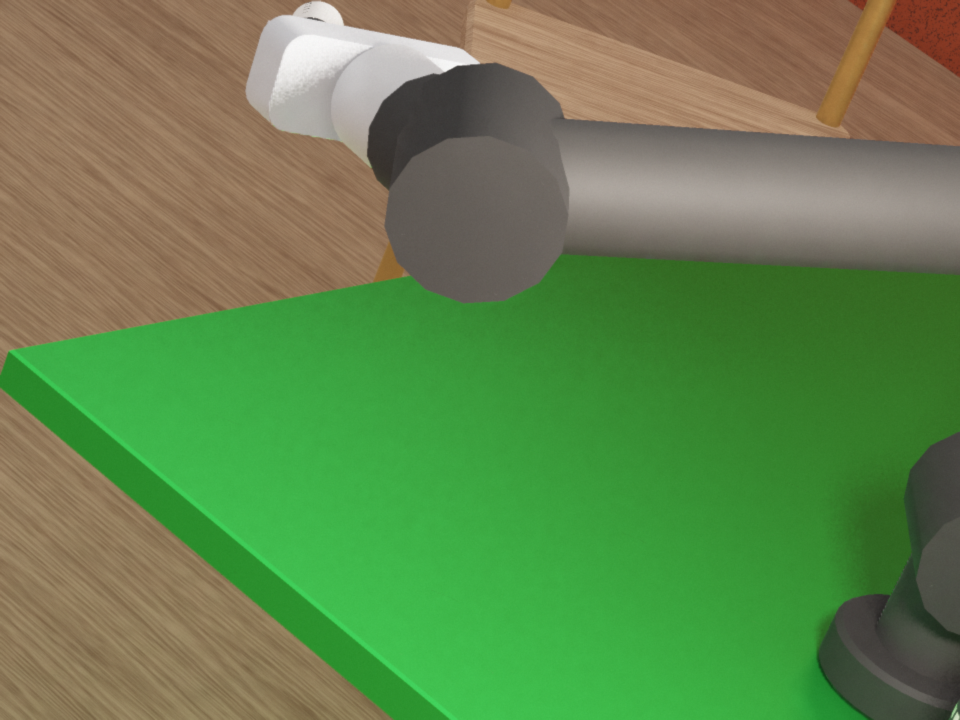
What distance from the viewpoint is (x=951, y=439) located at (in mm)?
2165

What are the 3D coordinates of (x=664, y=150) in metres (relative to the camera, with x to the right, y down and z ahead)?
(0.100, -0.114, 1.826)

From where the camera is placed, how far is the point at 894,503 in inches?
95.76

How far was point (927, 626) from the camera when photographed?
2.135 m

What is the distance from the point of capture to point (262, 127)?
4241mm

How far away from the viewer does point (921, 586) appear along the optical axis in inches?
82.66

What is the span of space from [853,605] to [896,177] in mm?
410

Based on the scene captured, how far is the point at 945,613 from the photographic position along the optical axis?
82.97 inches

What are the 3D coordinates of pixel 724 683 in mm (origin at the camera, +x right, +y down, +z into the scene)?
(154, 204, 2119)

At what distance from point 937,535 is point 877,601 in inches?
5.51

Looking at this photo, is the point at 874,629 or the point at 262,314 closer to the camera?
the point at 874,629

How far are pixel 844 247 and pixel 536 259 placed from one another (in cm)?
20.1

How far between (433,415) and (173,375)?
0.627ft

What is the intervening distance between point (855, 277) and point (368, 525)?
2.524 feet

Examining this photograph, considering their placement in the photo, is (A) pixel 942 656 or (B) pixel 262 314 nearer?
(A) pixel 942 656

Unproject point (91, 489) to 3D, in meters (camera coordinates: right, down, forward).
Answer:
(-0.384, 0.128, 3.329)

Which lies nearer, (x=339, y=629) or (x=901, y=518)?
(x=339, y=629)

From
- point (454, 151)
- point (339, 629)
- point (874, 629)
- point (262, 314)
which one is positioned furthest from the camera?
point (262, 314)

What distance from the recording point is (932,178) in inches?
74.40

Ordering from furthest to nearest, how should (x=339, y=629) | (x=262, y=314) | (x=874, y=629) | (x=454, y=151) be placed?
(x=262, y=314) > (x=874, y=629) > (x=339, y=629) > (x=454, y=151)

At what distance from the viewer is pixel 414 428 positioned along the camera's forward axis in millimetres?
2266

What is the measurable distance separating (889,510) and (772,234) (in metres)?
0.608

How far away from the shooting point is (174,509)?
82.22 inches
